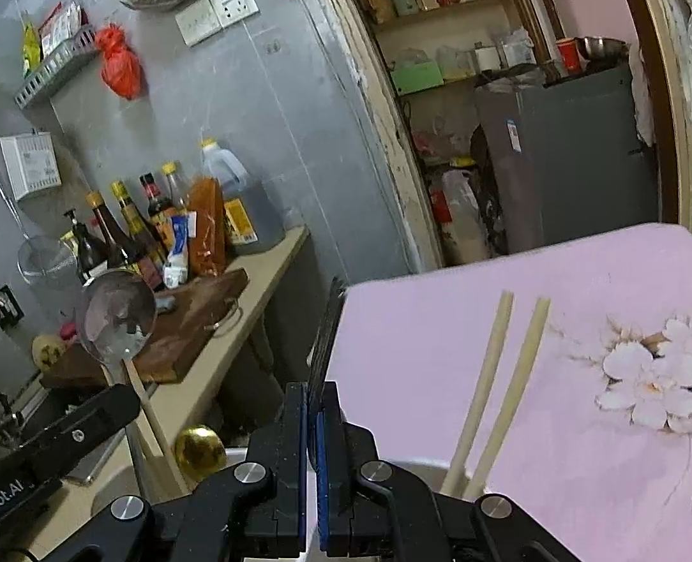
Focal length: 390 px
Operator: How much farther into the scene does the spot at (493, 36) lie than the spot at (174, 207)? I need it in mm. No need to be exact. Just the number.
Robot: 826
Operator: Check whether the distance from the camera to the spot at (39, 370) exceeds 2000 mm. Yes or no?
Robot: no
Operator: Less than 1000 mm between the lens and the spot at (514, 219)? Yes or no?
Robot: no
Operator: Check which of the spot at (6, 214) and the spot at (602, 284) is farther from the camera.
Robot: spot at (6, 214)
